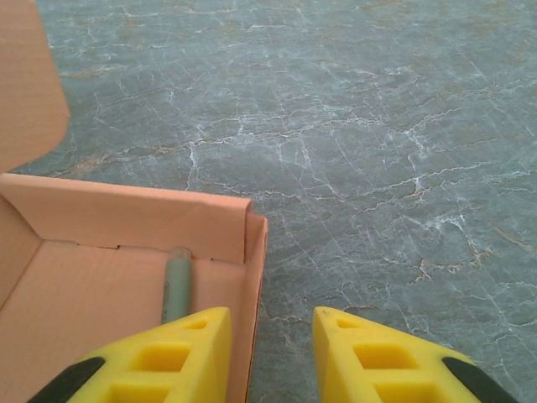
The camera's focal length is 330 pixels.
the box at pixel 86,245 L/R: left
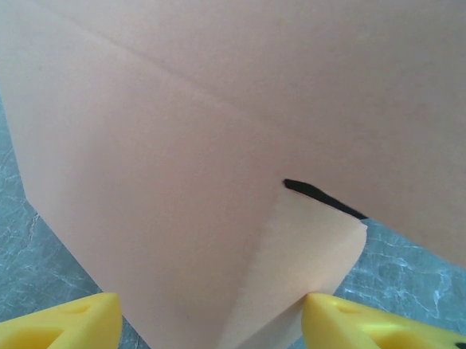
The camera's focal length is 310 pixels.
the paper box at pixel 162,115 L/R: left
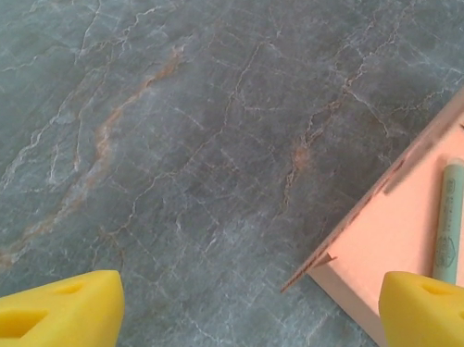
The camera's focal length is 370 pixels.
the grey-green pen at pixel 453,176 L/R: right
